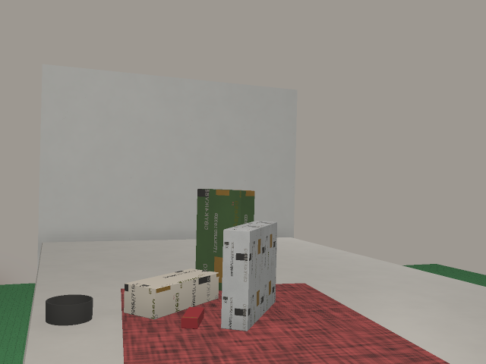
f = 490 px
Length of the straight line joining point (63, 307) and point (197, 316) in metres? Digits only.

0.163

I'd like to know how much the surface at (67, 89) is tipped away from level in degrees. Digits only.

90

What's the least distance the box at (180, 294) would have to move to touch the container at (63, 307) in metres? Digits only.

0.041

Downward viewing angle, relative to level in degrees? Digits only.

0

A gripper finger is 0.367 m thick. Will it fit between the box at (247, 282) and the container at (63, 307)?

no

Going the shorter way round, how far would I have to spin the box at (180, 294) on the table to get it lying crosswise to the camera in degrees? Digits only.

58

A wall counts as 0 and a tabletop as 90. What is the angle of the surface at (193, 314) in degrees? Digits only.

89

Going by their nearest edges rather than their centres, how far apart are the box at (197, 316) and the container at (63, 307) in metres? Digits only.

0.120

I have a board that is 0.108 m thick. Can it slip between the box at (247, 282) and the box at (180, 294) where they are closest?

no

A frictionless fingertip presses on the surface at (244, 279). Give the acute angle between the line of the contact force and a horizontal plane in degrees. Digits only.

0

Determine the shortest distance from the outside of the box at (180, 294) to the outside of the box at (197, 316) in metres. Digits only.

0.027

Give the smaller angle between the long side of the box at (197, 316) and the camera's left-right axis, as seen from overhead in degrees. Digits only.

86

